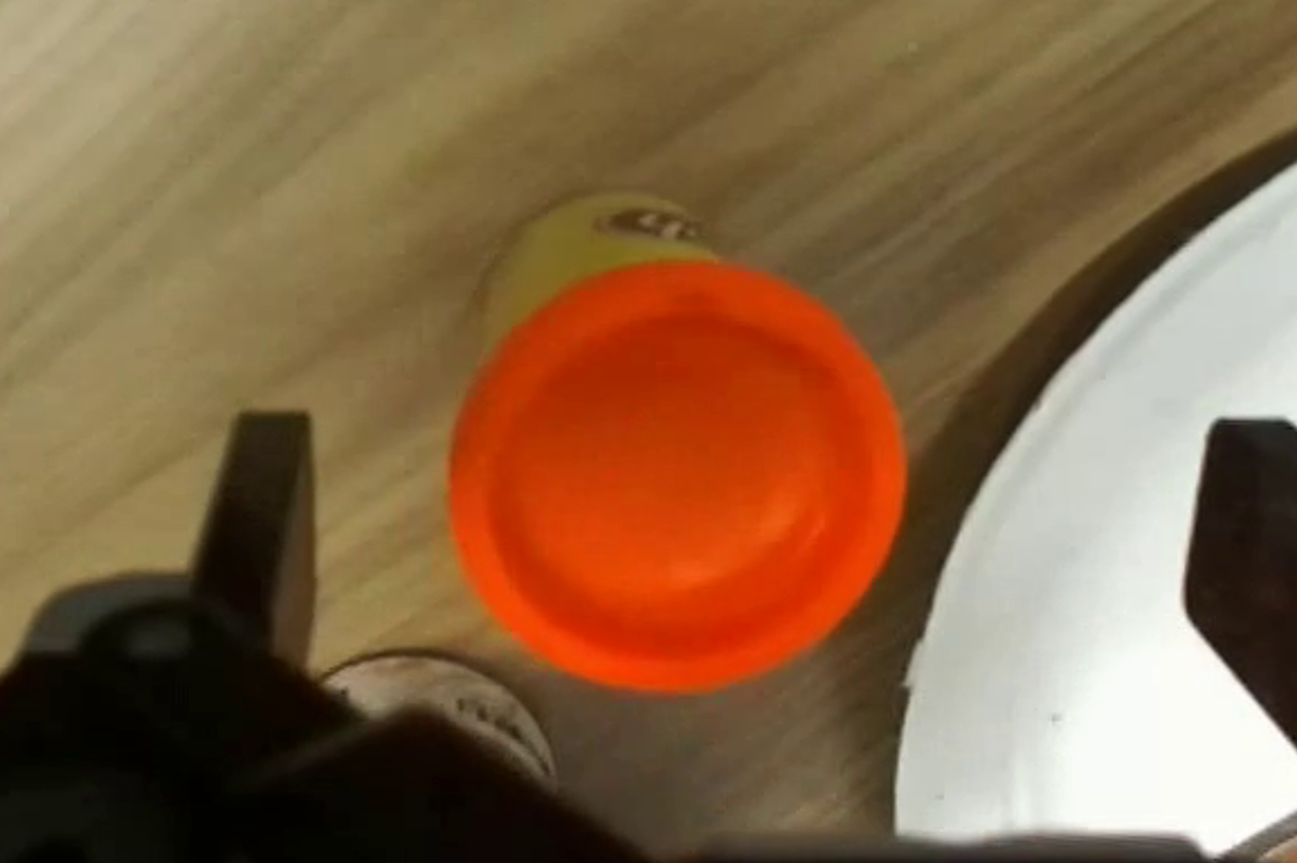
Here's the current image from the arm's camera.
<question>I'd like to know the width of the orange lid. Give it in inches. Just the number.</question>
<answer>2.0</answer>
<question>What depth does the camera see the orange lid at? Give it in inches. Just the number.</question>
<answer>7.2</answer>
